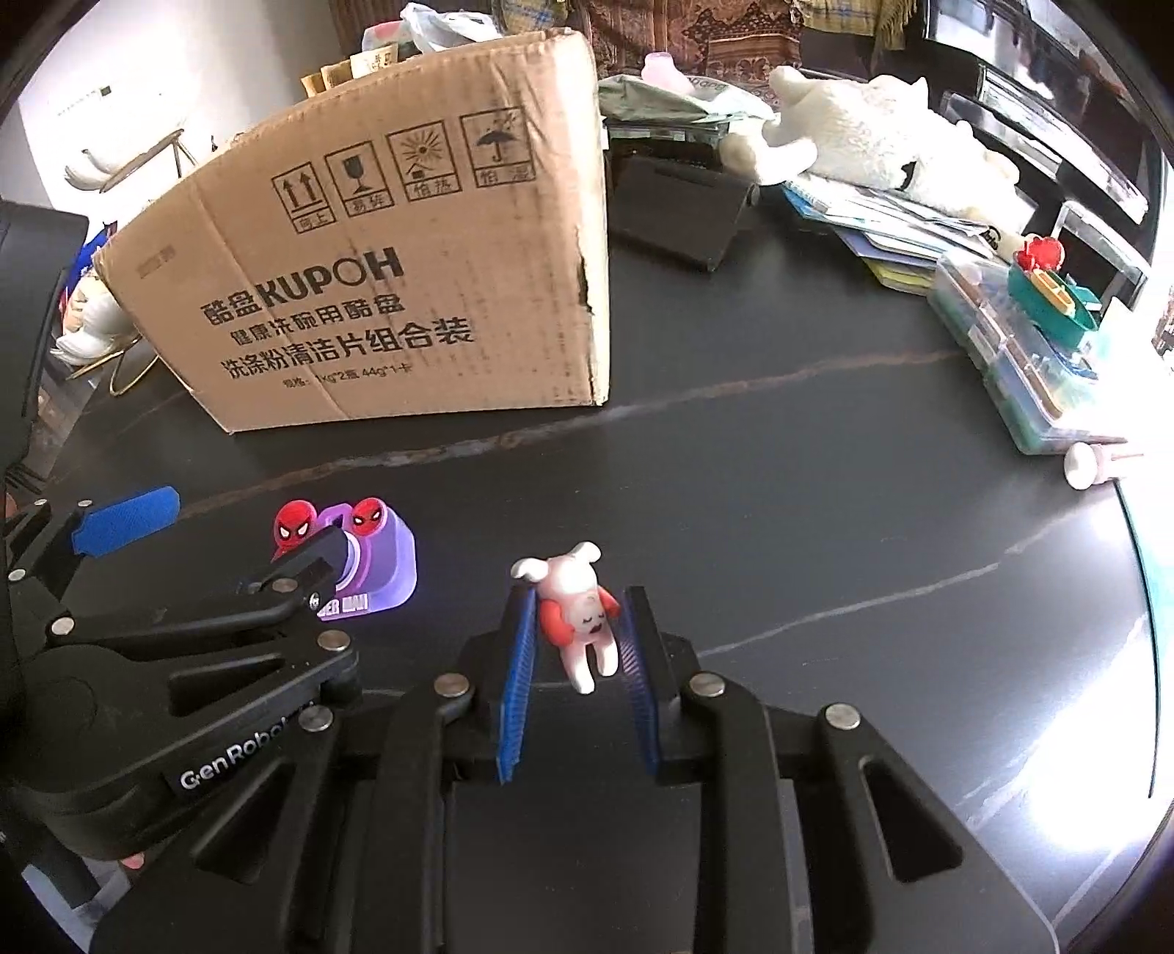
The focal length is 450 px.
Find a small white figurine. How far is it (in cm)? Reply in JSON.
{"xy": [577, 610], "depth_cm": 11.4}
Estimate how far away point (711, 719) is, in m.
0.066
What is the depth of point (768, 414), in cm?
18.9
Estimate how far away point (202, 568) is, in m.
0.177
